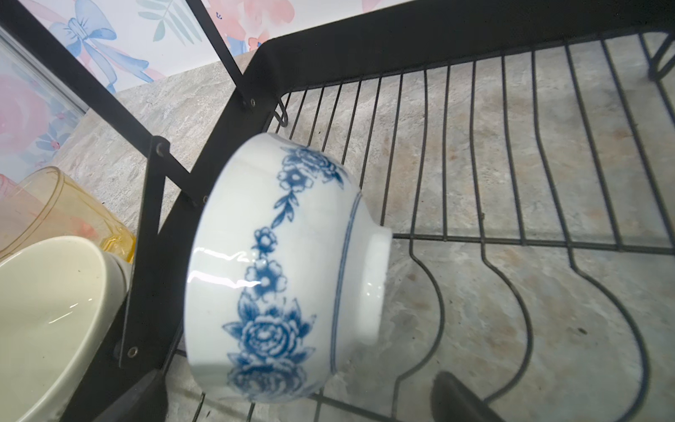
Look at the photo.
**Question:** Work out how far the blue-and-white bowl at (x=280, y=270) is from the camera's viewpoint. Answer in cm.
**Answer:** Around 8.2 centimetres.

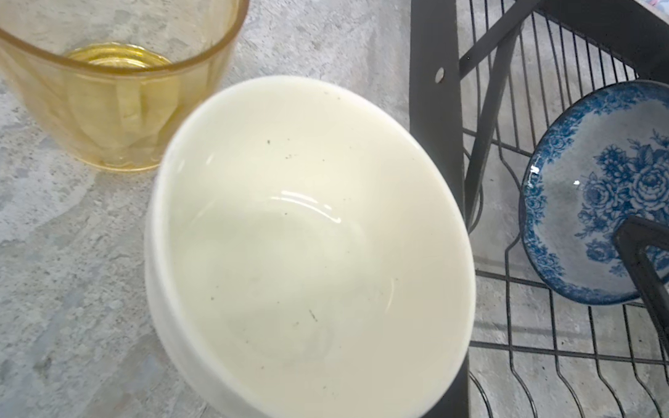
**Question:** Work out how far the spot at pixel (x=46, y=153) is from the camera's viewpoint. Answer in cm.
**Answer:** Around 20.0 centimetres.

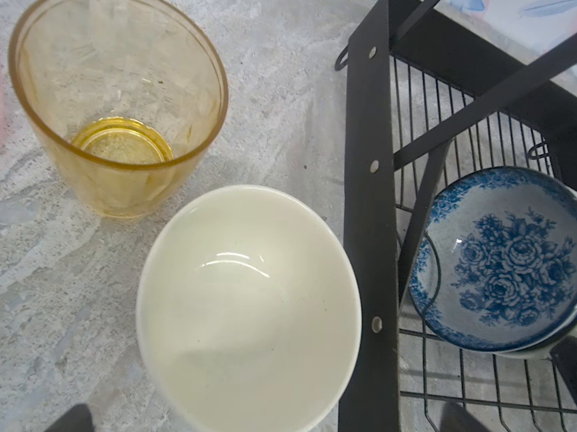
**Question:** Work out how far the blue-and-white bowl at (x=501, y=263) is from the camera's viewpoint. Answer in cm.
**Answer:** Around 27.3 centimetres.

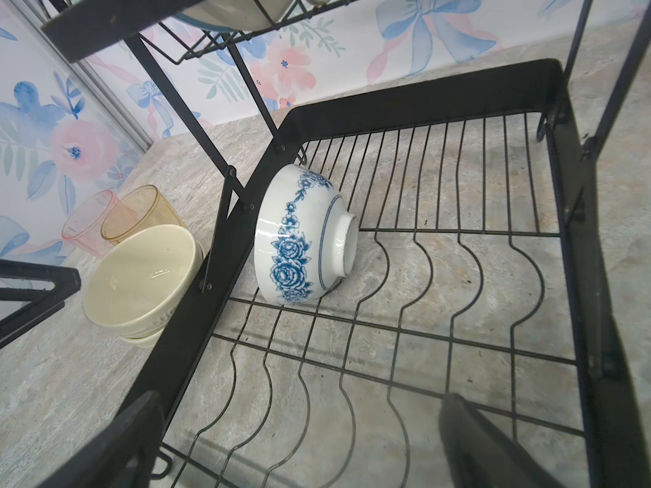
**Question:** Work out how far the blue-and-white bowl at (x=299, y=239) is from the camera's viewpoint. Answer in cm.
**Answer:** Around 20.3 centimetres.

